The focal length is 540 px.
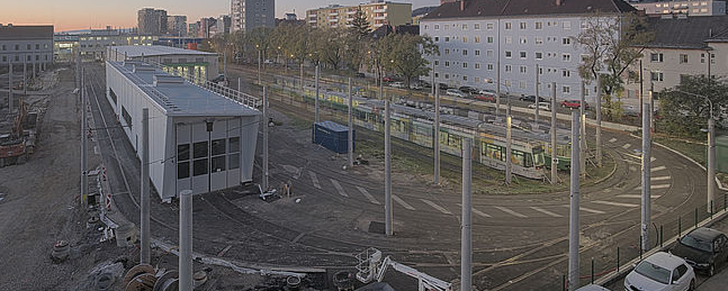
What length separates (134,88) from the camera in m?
34.5

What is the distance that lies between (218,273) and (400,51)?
56.7 m

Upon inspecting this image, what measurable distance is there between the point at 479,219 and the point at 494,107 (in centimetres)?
3652

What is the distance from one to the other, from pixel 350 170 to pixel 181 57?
4948 cm

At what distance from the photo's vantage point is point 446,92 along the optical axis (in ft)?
226

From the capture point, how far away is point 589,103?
57.0 m

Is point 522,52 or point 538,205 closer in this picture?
point 538,205

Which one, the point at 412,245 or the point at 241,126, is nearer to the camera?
the point at 412,245

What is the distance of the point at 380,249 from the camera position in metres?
20.3

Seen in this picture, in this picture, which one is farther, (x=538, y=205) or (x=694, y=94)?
(x=694, y=94)

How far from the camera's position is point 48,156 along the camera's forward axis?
117 ft

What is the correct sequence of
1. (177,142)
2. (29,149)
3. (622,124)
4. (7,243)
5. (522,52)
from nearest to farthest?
(7,243)
(177,142)
(29,149)
(622,124)
(522,52)

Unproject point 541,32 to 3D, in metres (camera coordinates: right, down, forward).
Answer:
(20.32, -13.07, 65.01)

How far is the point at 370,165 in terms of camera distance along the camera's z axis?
114 feet

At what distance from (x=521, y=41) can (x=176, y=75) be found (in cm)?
4359

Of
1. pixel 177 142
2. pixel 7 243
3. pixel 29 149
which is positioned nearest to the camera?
pixel 7 243

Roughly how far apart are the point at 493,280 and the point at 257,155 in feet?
76.4

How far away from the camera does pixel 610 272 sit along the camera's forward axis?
18281 mm

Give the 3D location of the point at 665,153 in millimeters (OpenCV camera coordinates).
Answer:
(20074, 588, 38153)

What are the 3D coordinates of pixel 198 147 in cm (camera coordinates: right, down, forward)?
(-833, 11, 2631)

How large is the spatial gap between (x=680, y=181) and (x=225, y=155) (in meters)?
24.9

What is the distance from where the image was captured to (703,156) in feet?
120

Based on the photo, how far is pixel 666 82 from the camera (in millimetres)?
51784
